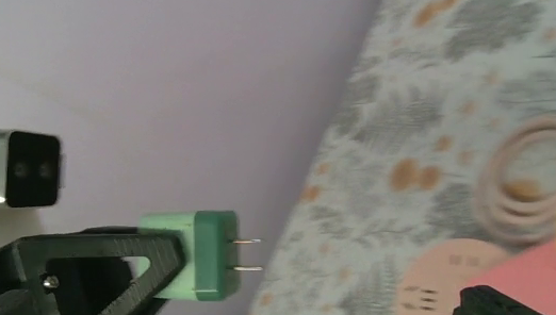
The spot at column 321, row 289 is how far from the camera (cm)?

55

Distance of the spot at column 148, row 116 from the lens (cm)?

65

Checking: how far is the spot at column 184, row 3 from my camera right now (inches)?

26

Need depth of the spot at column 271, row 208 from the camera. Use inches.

29

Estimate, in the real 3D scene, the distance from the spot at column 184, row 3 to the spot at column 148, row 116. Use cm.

18

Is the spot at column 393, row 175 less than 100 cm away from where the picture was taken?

Yes

